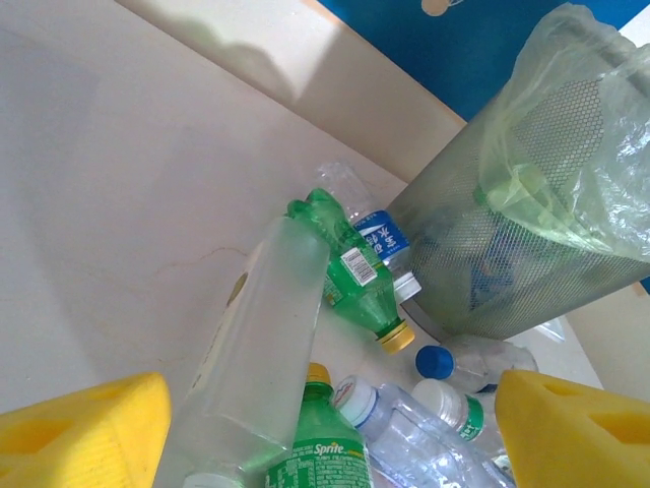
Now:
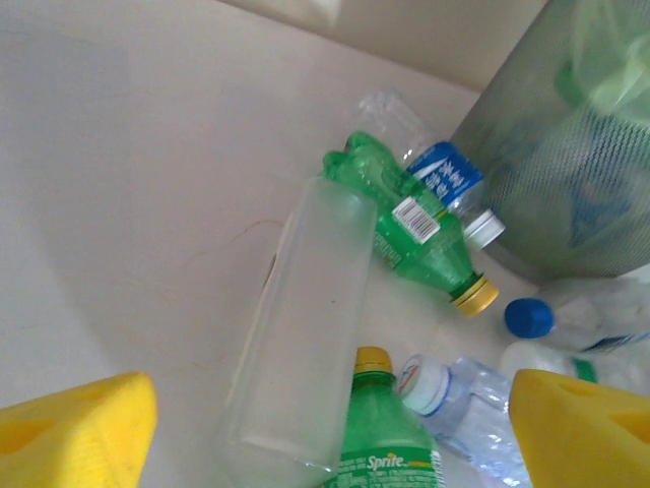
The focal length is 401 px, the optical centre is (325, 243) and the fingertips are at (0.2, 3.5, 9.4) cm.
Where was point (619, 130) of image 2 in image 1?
[508, 225]
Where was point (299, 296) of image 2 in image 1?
[268, 307]
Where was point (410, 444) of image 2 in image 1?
[349, 438]
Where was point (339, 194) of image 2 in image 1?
[302, 234]
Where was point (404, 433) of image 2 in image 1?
[343, 430]
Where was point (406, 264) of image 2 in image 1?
[345, 303]
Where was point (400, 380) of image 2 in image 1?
[335, 396]
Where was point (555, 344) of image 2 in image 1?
[454, 383]
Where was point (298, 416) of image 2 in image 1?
[263, 401]
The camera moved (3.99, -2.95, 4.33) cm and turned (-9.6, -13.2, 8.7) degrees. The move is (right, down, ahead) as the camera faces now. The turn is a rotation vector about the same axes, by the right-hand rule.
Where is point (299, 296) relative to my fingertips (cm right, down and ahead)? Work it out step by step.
Same point in image 1: (268, 307)
Lens distortion: small
With the camera's turn undone = (268, 307) rotated by (9.6, 13.2, -8.7) degrees = (366, 240)
Disparity in x = 366 - 299 = 67 px
Pixels from centre = 366 - 325 = 41 px
Depth = (focal length · move right - pixels from centre · move ahead) / disparity = (401 · 3.99 - 41 · 4.33) / 67 = (1599.99 - 177.53) / 67 = 1422.46 / 67 = 21.2 cm
Right of the camera = (x - centre x) · depth / focal length = (299 - 325) · 21.2 / 401 = -1.4 cm
Down from the camera = (y - centre y) · depth / focal length = (296 - 243) · 21.2 / 401 = 2.8 cm
Offset = (right, down, depth) - fingertips = (-1.4, 2.8, 21.2) - (0.2, 3.5, 9.4) = (-1.6, -0.7, 11.8) cm
Is that point where the fingertips would close? no
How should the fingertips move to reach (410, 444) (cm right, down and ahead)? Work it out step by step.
Same point in image 1: (349, 438)
Lens distortion: small
With the camera's turn undone = (349, 438) rotated by (9.6, 13.2, -8.7) degrees = (464, 355)
Disparity in y = 355 - 444 = -89 px
Pixels from centre = 355 - 243 = 112 px
Depth = (focal length · move down - pixels from centre · move ahead) / disparity = (401 · (-2.95) - 112 · 4.33) / (-89) = (-1182.95 - 484.96) / (-89) = -1667.91 / (-89) = 18.7 cm
Right of the camera = (x - centre x) · depth / focal length = (410 - 325) · 18.7 / 401 = 4.0 cm
Down from the camera = (y - centre y) · depth / focal length = (444 - 243) · 18.7 / 401 = 9.4 cm
Offset = (right, down, depth) - fingertips = (4.0, 9.4, 18.7) - (0.2, 3.5, 9.4) = (3.8, 5.9, 9.3) cm
Is that point where the fingertips would close? no
